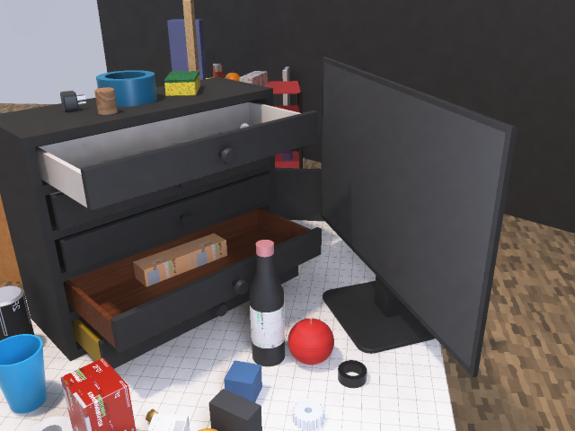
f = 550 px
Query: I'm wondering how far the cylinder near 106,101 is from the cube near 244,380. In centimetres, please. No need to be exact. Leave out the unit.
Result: 52
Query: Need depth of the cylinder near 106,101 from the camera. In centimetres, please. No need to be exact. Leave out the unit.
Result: 95
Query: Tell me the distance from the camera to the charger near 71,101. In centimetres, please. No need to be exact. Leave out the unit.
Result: 97
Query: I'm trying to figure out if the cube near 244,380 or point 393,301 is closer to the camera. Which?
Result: cube near 244,380
